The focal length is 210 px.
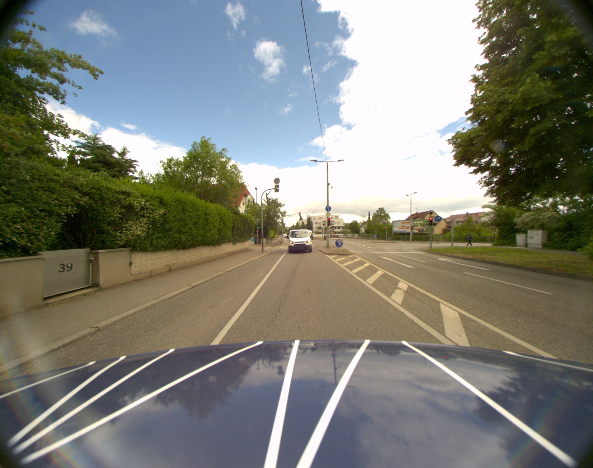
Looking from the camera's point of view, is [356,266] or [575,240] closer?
[356,266]

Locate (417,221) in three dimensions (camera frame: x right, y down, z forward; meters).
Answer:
(24.68, -3.08, 43.00)

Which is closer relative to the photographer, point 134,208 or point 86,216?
point 86,216

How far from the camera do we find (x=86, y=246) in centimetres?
560

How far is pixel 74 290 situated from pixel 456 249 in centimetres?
1981

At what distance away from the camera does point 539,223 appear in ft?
53.0

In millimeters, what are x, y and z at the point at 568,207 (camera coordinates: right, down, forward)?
(19269, -2035, 14807)

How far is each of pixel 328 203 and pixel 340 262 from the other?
37.0ft

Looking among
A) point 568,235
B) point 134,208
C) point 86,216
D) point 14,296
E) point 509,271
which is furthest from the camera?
point 568,235

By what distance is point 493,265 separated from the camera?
10034 millimetres

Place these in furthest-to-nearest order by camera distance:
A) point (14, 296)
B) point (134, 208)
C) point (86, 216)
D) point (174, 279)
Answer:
point (174, 279) > point (134, 208) > point (86, 216) > point (14, 296)

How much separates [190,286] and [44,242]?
344 cm

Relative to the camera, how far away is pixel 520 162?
10.3 metres

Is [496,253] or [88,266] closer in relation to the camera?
[88,266]

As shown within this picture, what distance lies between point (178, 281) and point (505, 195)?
591 inches

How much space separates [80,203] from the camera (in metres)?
4.80

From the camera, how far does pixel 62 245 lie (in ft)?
18.0

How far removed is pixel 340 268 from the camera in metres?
8.68

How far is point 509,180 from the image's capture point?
10436mm

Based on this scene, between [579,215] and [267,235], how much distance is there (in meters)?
29.6

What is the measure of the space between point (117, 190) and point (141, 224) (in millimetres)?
1122

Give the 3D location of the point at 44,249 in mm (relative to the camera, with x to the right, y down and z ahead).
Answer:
(-5219, 279, 4297)

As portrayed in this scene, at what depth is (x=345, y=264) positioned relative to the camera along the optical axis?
32.7 feet
